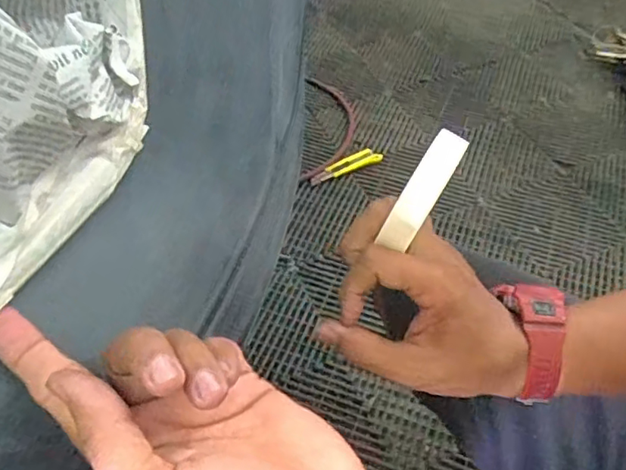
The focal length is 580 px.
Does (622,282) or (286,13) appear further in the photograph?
(622,282)

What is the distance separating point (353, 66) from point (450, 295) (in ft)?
3.83

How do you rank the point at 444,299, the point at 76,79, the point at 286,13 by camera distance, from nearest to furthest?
1. the point at 76,79
2. the point at 444,299
3. the point at 286,13

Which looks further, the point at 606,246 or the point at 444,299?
the point at 606,246

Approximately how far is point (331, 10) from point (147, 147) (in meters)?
1.49

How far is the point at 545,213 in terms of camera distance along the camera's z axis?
3.682 feet

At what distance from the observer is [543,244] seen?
1071mm

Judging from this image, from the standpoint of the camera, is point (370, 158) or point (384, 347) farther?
point (370, 158)

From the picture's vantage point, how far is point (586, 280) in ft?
3.29

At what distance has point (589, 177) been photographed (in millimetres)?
1172

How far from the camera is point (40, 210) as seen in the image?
264 millimetres

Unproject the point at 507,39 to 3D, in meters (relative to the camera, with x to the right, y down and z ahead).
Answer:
(0.501, -0.502, 1.477)

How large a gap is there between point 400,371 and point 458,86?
116.9cm

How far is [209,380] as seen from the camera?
0.789 feet

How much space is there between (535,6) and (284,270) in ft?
4.00

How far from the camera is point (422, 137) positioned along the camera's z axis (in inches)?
50.20

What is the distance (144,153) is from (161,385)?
14.6cm

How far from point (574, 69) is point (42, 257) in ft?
4.62

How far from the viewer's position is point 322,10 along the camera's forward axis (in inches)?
64.62

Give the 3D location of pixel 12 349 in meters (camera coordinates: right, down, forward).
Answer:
(-0.124, 0.047, 0.248)

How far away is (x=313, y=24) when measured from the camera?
4.942 ft

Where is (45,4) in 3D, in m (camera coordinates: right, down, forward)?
(-0.117, -0.101, 0.260)

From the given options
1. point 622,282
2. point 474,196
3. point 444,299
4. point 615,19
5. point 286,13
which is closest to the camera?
point 444,299
